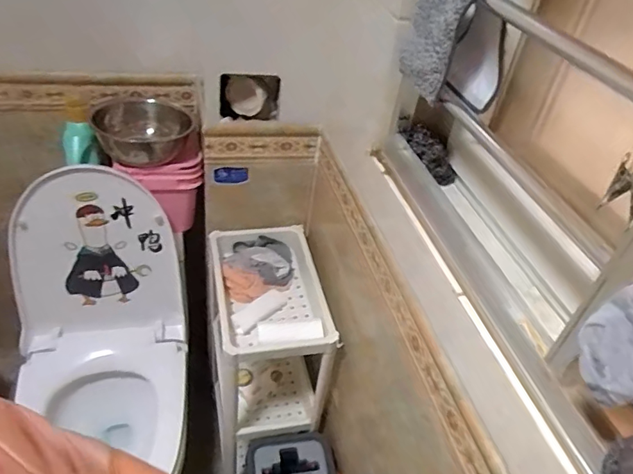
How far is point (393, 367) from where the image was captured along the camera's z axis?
0.832 metres

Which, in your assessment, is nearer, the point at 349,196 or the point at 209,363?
the point at 349,196

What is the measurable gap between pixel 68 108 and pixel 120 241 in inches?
14.52

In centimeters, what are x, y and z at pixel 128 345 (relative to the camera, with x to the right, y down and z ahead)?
(-49.5, 28.6, 131.5)

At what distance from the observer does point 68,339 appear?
1.275m

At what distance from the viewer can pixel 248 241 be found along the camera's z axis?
125.0cm

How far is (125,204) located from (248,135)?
328 mm

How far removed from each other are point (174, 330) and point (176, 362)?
0.286ft

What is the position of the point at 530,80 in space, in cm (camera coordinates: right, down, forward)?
(28.0, -20.6, 68.1)

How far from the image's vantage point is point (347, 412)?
1.099m

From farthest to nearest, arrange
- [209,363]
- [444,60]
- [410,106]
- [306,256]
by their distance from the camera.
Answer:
[209,363] → [306,256] → [410,106] → [444,60]

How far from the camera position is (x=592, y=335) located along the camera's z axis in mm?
408

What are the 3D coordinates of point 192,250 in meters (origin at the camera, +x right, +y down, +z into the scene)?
(-0.351, 0.037, 1.422)

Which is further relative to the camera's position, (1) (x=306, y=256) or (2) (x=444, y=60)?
(1) (x=306, y=256)

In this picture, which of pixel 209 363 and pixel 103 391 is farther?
pixel 209 363

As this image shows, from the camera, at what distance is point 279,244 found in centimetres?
123.9

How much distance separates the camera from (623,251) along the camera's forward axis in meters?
0.402

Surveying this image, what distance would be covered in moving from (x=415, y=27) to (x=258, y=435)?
0.933 meters

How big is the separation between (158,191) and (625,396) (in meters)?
1.023

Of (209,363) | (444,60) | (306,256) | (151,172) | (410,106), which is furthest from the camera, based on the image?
(209,363)

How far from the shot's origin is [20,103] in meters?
1.241

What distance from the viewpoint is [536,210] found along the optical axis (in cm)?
65.1

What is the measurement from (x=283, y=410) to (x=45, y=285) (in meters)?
0.670
